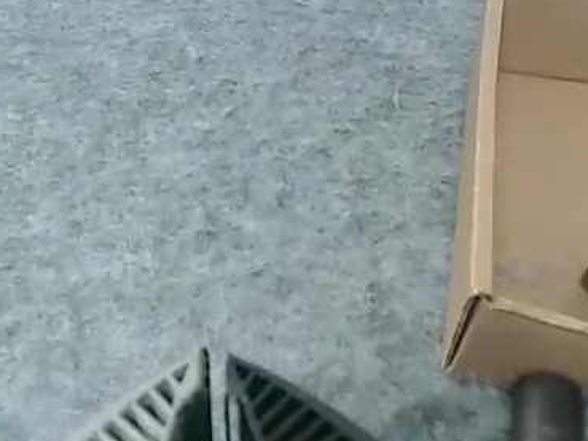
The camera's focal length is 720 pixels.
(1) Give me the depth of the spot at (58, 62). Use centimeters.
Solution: 26.0 cm.
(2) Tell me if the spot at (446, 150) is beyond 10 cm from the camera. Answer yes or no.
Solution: Yes.
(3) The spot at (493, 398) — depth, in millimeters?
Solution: 189 mm.
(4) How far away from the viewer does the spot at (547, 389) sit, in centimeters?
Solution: 18.1 cm.
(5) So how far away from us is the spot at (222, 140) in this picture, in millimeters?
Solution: 237 mm.
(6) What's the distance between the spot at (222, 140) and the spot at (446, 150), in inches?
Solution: 2.9 in.
